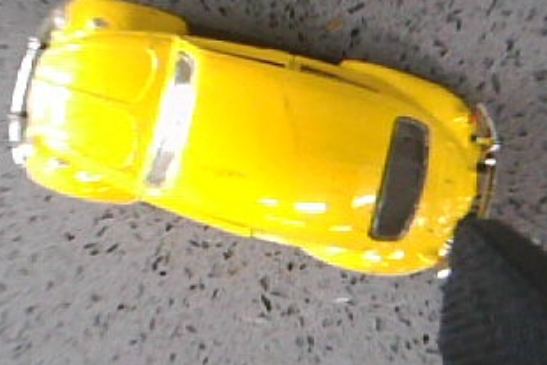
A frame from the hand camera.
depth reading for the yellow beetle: 175 mm
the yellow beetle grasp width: 40 mm
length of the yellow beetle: 108 mm
